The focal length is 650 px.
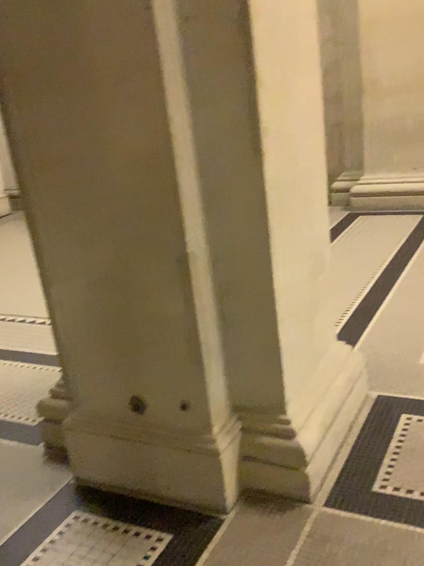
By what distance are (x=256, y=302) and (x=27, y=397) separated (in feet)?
4.91

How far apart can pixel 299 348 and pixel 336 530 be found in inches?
23.0

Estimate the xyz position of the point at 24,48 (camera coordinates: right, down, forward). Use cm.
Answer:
(-51, -64, 179)

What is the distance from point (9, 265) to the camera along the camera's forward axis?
497 centimetres

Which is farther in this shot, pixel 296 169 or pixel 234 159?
pixel 296 169

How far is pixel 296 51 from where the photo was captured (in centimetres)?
206

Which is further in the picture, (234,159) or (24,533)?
(24,533)

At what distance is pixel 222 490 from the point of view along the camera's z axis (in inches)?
79.7

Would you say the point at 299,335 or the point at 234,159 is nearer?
the point at 234,159

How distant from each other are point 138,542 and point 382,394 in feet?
3.86

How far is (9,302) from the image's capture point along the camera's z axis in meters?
4.33

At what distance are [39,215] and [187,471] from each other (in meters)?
0.91

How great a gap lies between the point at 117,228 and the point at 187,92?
424 mm

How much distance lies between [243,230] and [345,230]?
3220mm

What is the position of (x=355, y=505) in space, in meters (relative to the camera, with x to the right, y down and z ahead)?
(0.44, 0.69, 2.00)

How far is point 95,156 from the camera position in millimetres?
1819

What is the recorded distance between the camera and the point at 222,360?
80.8 inches

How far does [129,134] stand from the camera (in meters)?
1.75

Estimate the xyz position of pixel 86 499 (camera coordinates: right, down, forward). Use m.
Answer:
(-0.43, 0.74, 2.20)

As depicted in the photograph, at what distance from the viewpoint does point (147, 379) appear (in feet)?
6.63

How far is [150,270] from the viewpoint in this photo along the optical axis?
6.16ft
